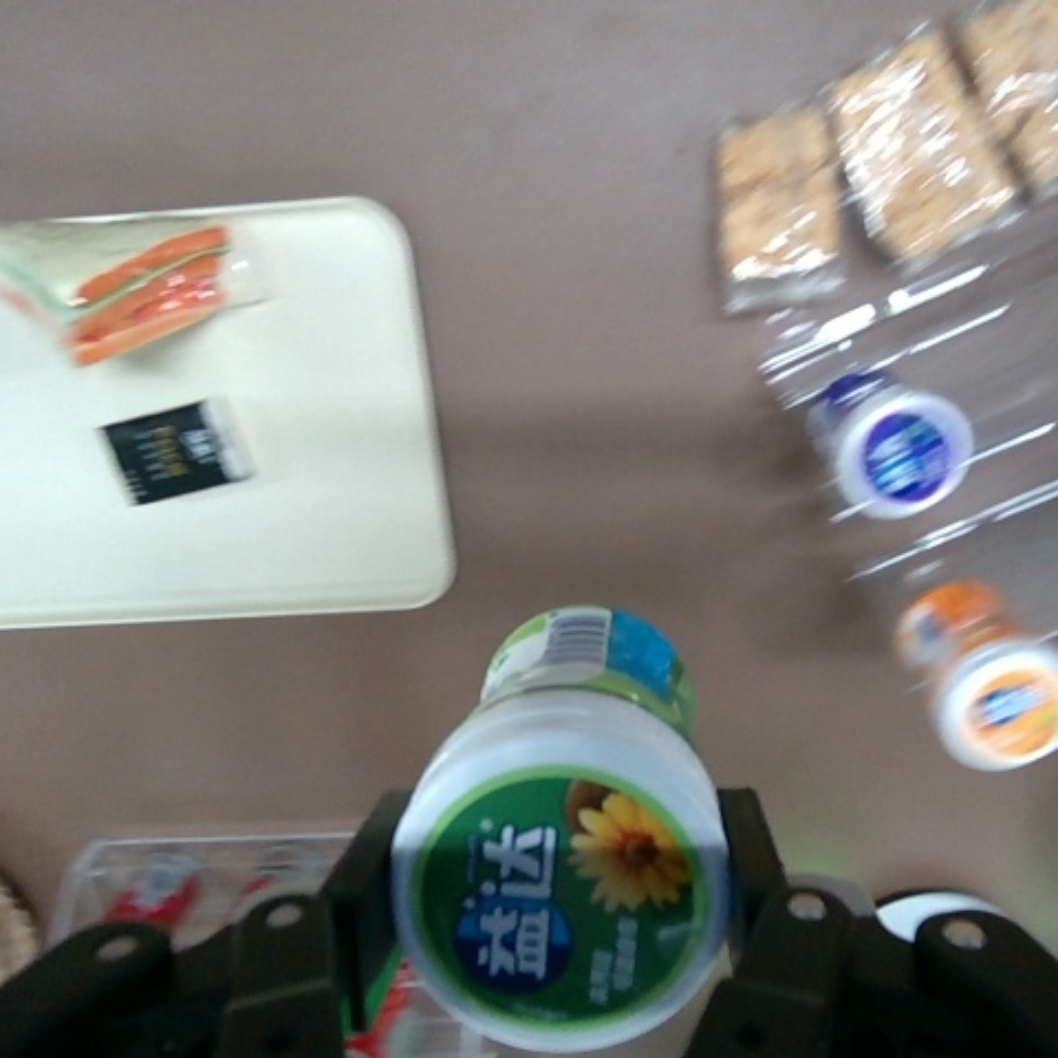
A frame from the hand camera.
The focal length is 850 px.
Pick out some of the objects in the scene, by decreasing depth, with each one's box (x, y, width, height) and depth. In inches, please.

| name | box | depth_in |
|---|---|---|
| small black packet | [101, 401, 150, 104] | 20.8 |
| packaged sandwich | [827, 31, 189, 236] | 18.1 |
| packaged sandwich | [716, 106, 130, 207] | 18.0 |

